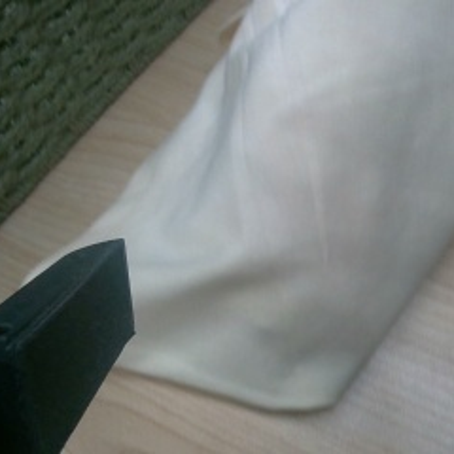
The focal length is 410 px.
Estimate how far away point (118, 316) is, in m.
0.085
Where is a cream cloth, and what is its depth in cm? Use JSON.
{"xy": [288, 214], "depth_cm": 13.2}
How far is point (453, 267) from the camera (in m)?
0.176
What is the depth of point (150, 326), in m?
0.146
